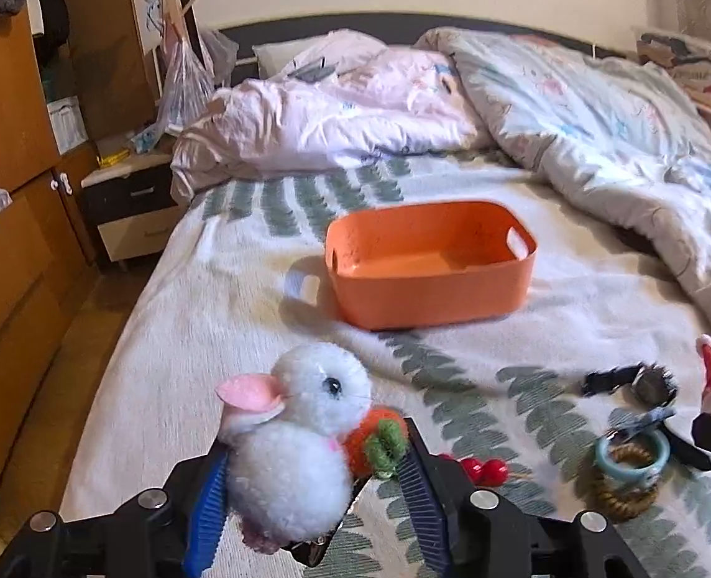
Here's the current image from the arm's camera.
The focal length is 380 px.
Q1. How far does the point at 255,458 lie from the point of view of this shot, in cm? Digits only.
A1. 8.3

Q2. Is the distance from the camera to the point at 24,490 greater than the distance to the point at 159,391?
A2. yes

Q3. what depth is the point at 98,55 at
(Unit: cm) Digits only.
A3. 108.1

